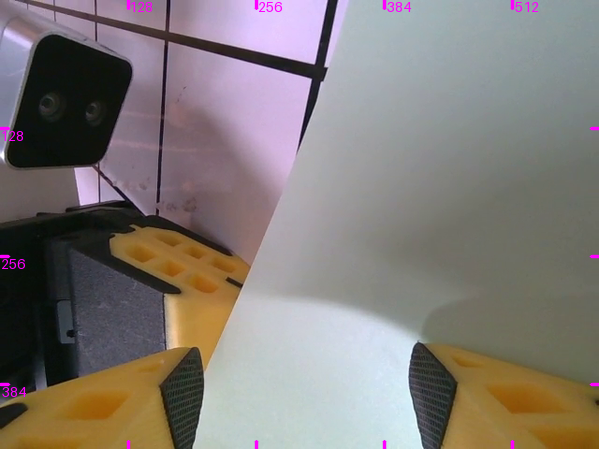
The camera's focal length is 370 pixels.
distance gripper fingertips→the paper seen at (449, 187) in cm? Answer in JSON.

{"value_cm": 5.5}

